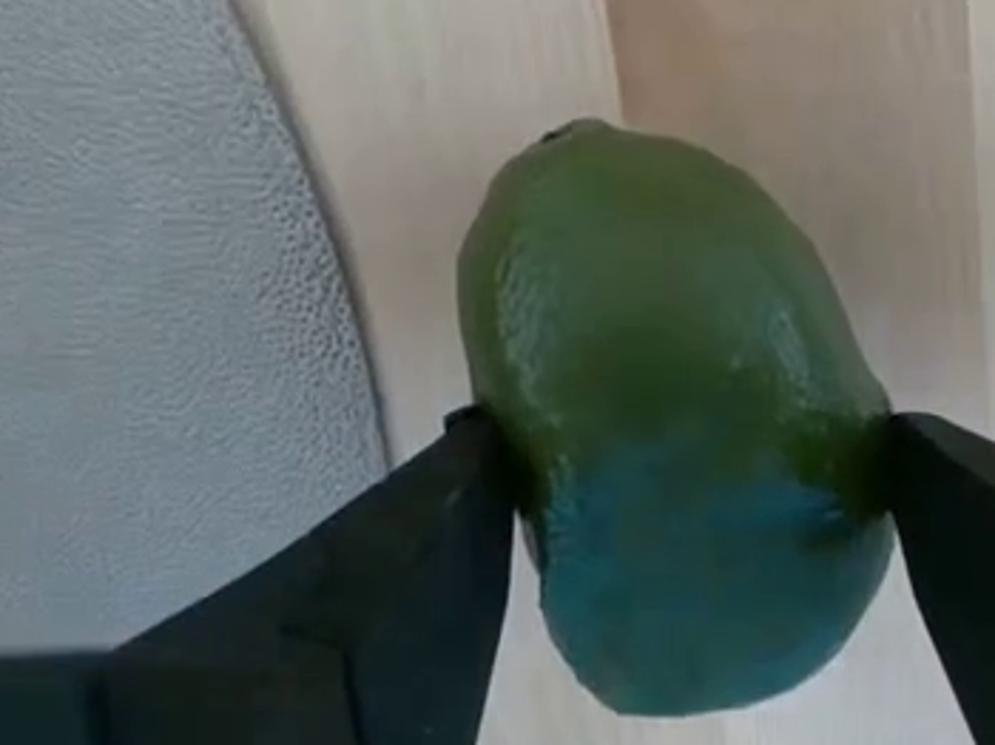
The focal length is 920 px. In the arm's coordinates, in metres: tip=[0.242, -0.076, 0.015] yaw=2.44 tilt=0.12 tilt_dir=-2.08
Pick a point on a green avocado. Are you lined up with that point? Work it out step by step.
Green avocado: pixel (675, 453)
Where the gripper would land: (701, 463)
Error right in the picture ≈ -0.004 m
Error up in the picture ≈ 0.007 m
Picture right, in the arm's axes = (cos(yaw), sin(yaw)) = (cos(2.44), sin(2.44)) = (-0.764, 0.645)
Picture up, in the arm's axes = (-sin(yaw), cos(yaw)) = (-0.645, -0.764)
Move = error right * picture right + error up * picture up = -0.004 * (-0.764, 0.645) + 0.007 * (-0.645, -0.764) = (-0.001, -0.008) m
Goal = tip + move = (0.242, -0.076) + (-0.001, -0.008) = (0.241, -0.084) m
Length of the move = sqrt((-0.001)^2 + (-0.008)^2) = 0.008 m
Lined up (within 0.02 m)? 0.008 < 0.02, so yes
